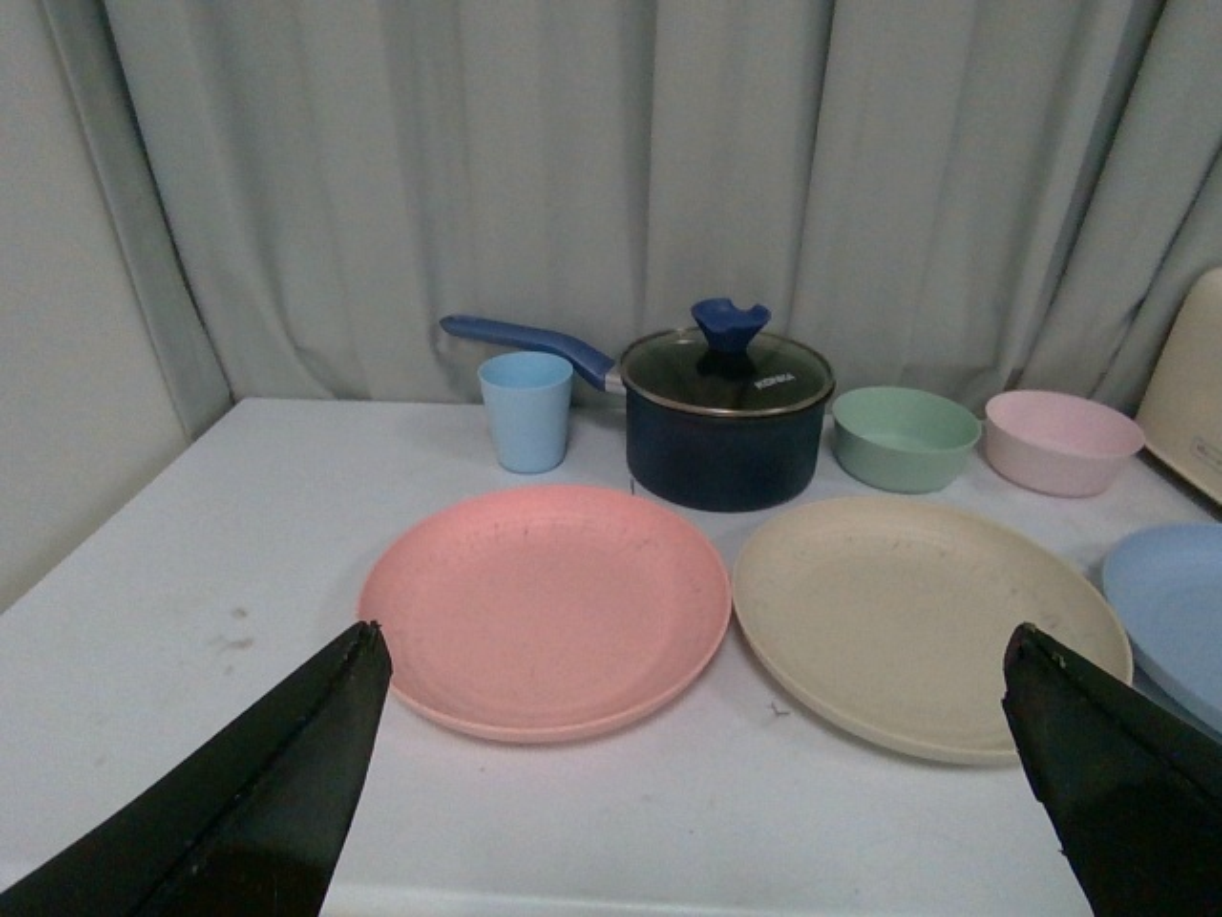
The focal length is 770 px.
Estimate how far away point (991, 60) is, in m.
0.55
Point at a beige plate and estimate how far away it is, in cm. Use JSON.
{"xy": [927, 619], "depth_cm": 47.4}
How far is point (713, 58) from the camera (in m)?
0.55
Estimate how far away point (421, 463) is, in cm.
65.4
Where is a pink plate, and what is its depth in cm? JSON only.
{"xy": [545, 604], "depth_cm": 48.9}
